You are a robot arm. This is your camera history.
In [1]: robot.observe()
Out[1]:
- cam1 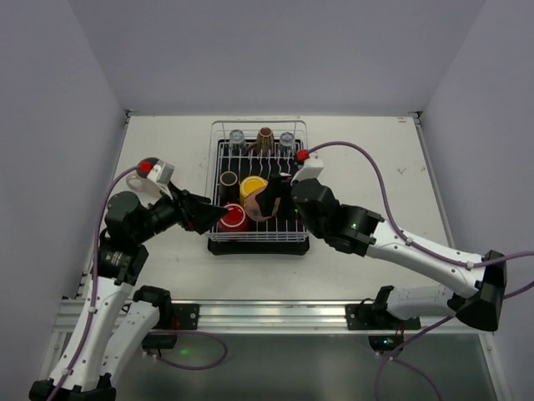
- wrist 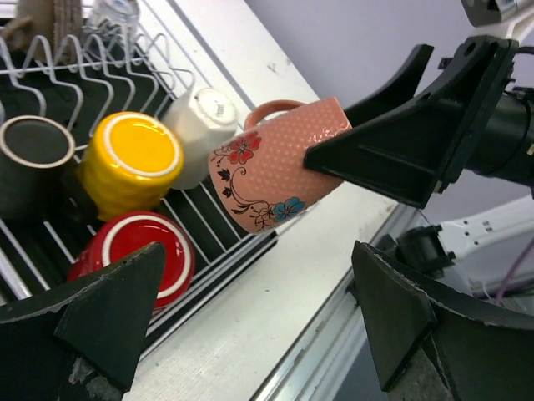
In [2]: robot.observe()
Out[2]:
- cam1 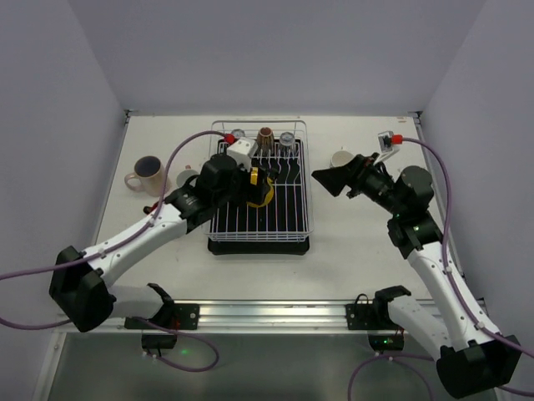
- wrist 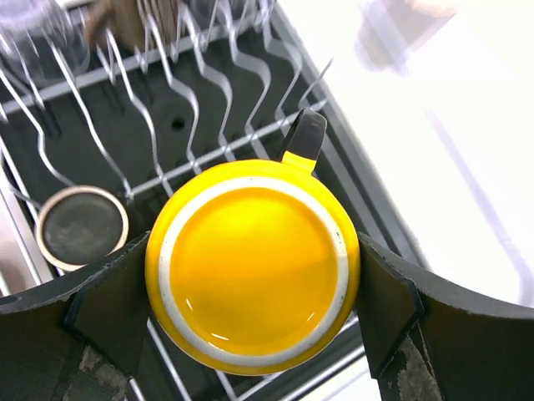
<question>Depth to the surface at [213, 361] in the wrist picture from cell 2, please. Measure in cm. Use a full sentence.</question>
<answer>The surface at [213, 361] in the wrist picture from cell 2 appears at a camera distance of 12.0 cm.</answer>
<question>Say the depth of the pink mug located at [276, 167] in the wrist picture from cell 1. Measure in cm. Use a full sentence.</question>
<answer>Looking through the camera, the pink mug located at [276, 167] in the wrist picture from cell 1 is about 22.5 cm away.</answer>
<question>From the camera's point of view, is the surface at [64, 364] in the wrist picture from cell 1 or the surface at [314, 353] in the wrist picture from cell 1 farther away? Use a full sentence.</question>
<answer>Given the surface at [314, 353] in the wrist picture from cell 1 and the surface at [64, 364] in the wrist picture from cell 1, the farther one from the lens is the surface at [314, 353] in the wrist picture from cell 1.</answer>
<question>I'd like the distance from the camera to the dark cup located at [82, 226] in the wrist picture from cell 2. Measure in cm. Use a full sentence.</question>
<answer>The dark cup located at [82, 226] in the wrist picture from cell 2 lies at roughly 18.4 cm from the camera.</answer>
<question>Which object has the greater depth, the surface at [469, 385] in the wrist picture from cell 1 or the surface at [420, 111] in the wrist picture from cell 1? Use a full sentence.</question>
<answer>Of the surface at [469, 385] in the wrist picture from cell 1 and the surface at [420, 111] in the wrist picture from cell 1, the more remote from the camera is the surface at [420, 111] in the wrist picture from cell 1.</answer>
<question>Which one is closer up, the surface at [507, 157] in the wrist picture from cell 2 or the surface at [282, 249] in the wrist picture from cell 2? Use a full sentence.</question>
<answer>Looking at the surface at [507, 157] in the wrist picture from cell 2 and the surface at [282, 249] in the wrist picture from cell 2, the camera sits closer to the surface at [282, 249] in the wrist picture from cell 2.</answer>
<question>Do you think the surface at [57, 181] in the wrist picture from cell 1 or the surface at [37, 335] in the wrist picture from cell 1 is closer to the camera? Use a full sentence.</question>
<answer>Between the surface at [57, 181] in the wrist picture from cell 1 and the surface at [37, 335] in the wrist picture from cell 1, the one more in the foreground is the surface at [37, 335] in the wrist picture from cell 1.</answer>
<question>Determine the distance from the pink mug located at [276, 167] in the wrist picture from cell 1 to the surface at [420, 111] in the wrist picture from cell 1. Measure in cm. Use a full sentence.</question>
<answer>The distance from the pink mug located at [276, 167] in the wrist picture from cell 1 to the surface at [420, 111] in the wrist picture from cell 1 is 9.7 cm.</answer>
